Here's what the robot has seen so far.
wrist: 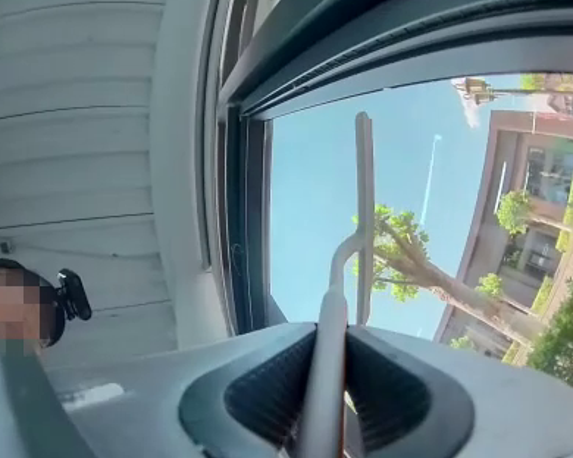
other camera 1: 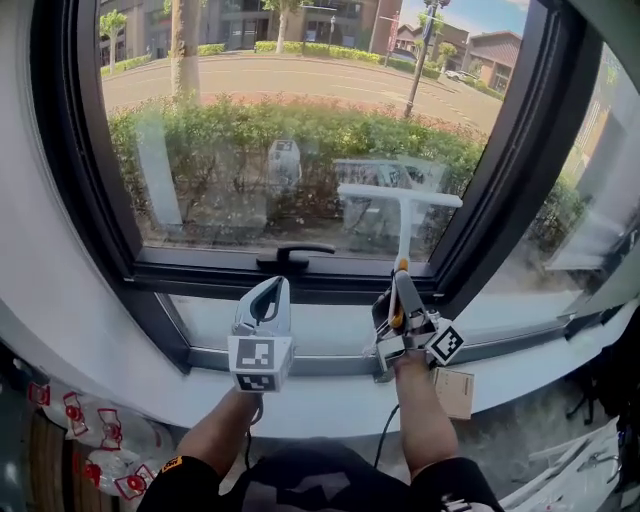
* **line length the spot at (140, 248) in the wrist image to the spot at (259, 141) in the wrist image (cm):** 137.2
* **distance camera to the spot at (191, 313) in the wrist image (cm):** 101.3
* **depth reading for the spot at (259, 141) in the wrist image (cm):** 59.5
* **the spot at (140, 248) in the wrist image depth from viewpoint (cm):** 150.1
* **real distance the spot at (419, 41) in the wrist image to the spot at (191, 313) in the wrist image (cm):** 117.4
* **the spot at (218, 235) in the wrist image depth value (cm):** 61.5
